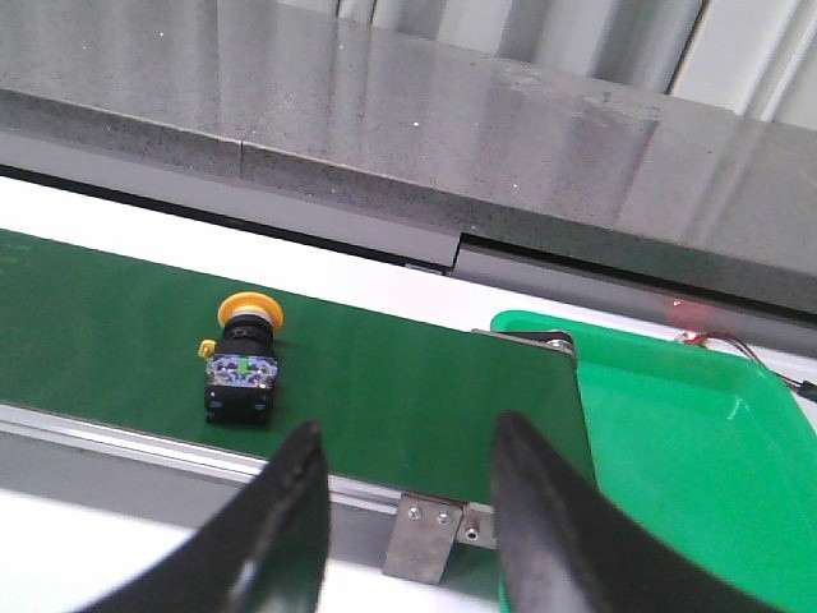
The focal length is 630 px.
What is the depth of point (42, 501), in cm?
35.9
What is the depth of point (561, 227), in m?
0.59
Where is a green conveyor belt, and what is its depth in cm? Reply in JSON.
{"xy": [104, 328], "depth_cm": 38.5}
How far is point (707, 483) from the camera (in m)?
0.47
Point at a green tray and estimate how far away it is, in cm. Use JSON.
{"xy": [702, 441], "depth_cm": 51.2}
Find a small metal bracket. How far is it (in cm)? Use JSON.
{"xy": [427, 524], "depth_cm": 33.3}
